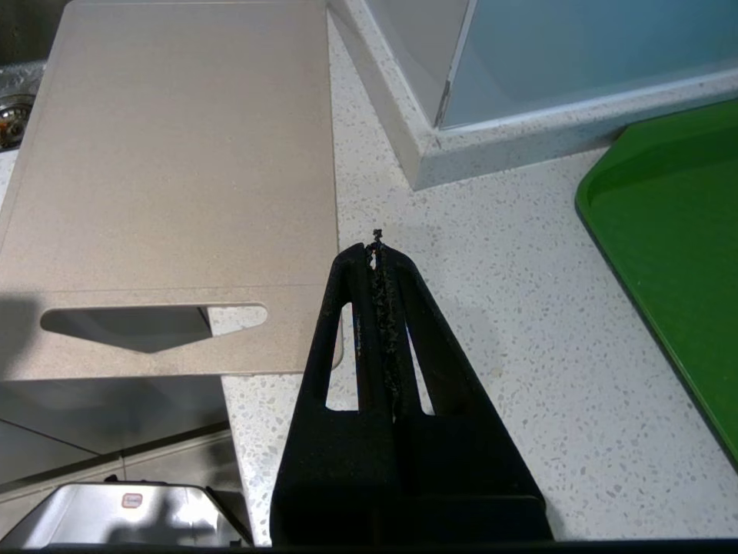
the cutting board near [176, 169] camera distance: 37.2 centimeters
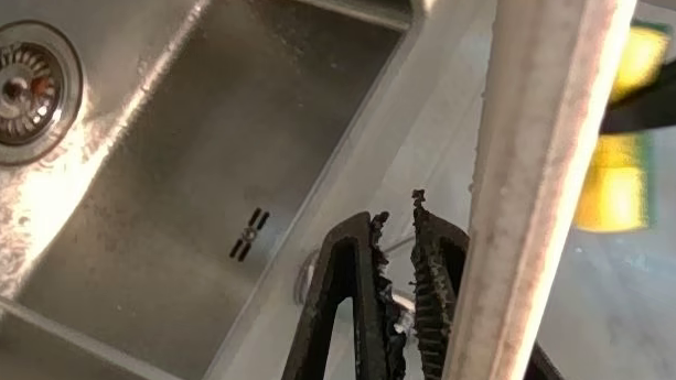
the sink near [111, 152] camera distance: 64.0 centimeters
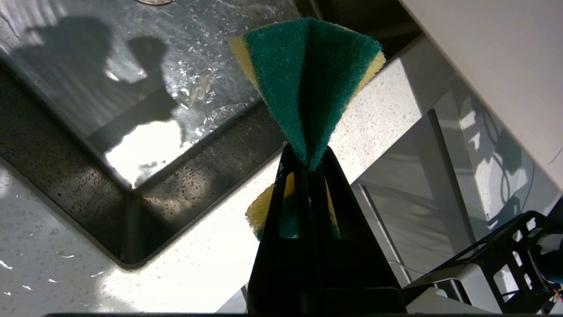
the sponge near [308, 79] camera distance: 9.7 centimeters
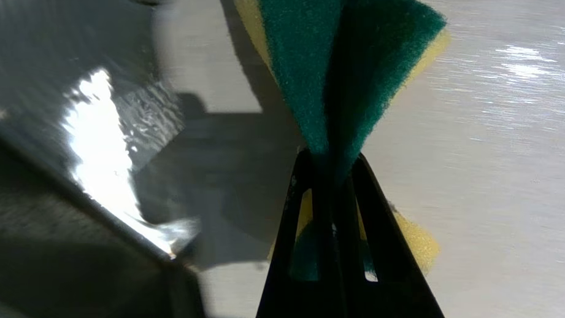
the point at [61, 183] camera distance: 42.0 centimeters
